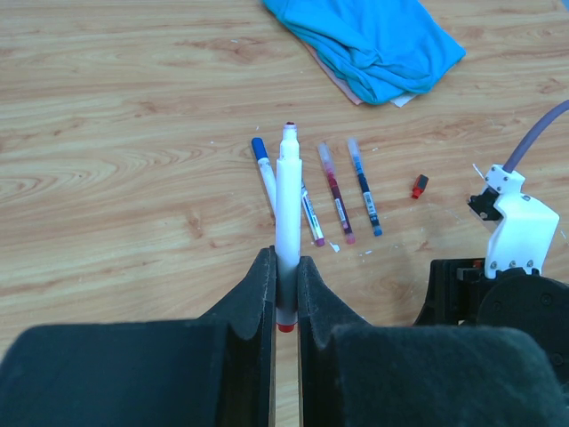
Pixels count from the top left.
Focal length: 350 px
### how far is point <44, 157> from point <331, 191> in real life
In centimeters, please. Tell me briefly.
Looks like 35.0 centimetres.

### I'd like the distance from the camera to point <20, 187>. In centimeters, please. Tell me briefly.
Looks like 39.1 centimetres.

### Judging from the image, how far is point <528, 211> from point <266, 143>? In centimeters, please. Tell me briefly.
About 30.7 centimetres.

### point <498, 185> or point <44, 157> nearer to camera
Tell me briefly.
I'd say point <498, 185>.

### What's the depth of point <331, 191> in this frame? In centimeters, please. Tell me briefly.
Roughly 44.8 centimetres from the viewpoint.

